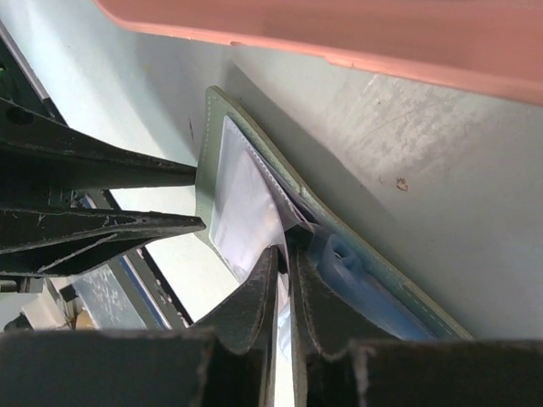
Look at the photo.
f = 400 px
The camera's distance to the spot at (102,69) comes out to 25.1 cm.
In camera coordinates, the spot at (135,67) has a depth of 21.5 cm.
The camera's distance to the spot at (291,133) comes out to 14.3 cm.
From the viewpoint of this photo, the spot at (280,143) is 14.9 cm away.
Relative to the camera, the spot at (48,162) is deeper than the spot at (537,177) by 8.6 cm.
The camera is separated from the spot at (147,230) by 18.1 cm.
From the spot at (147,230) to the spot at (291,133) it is 8.2 cm.
